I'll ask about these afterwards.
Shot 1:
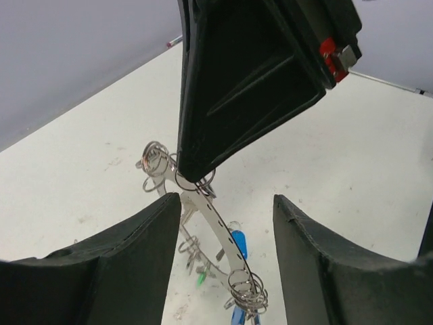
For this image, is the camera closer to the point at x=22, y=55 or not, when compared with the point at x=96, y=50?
Yes.
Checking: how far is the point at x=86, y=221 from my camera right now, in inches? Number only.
18.3
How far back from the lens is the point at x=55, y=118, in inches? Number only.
25.4
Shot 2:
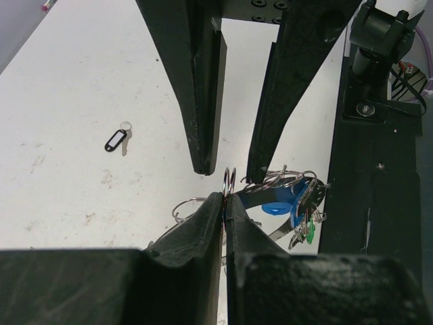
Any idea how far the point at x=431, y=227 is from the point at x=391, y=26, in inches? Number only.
11.1
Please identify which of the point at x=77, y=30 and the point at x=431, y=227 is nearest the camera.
point at x=431, y=227
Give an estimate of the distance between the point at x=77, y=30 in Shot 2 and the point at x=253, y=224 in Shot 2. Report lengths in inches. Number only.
29.7
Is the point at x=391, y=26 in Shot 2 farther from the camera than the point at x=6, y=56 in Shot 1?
No.
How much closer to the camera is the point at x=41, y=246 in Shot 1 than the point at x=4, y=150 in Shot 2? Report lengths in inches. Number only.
4.8
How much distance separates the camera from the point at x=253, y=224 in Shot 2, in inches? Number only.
3.9
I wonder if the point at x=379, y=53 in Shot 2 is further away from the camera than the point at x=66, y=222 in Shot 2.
No.
